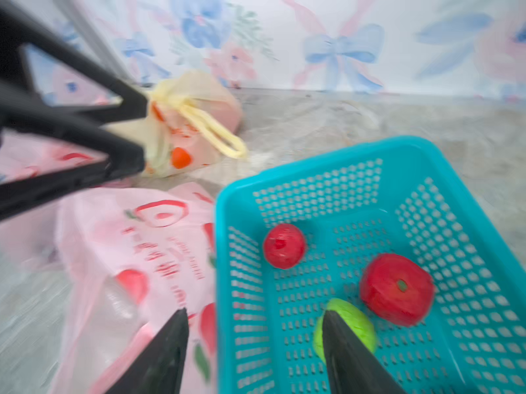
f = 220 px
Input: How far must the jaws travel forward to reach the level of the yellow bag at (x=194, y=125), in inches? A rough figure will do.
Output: 13 in.
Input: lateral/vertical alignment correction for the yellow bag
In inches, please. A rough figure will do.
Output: Left by 5 in, up by 1 in.
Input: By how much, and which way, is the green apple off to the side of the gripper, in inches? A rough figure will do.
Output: Right by 4 in.
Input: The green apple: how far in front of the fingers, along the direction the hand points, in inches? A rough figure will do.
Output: 4 in.
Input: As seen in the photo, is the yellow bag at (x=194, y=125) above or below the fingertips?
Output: Above.
